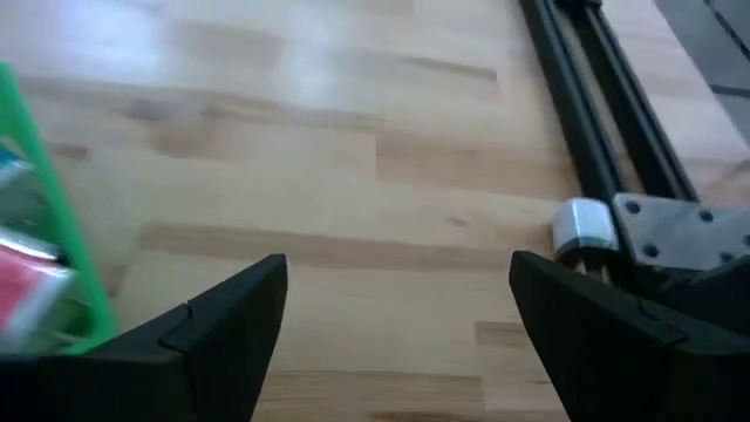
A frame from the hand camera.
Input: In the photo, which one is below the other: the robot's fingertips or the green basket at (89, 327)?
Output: the green basket at (89, 327)
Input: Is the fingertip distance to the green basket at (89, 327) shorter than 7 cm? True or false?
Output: false
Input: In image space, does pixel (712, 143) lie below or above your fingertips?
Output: above
